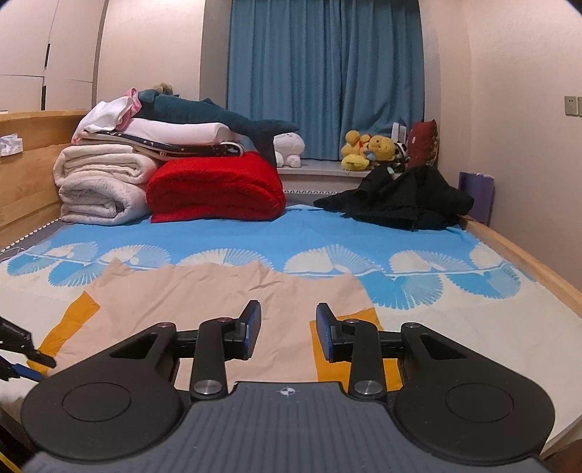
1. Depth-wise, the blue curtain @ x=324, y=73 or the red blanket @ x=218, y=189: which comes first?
the red blanket
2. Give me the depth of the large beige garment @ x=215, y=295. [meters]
0.459 m
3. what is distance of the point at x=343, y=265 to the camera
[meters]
0.729 m
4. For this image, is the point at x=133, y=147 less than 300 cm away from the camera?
yes
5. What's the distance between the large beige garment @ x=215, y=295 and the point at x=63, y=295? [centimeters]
46.9 cm
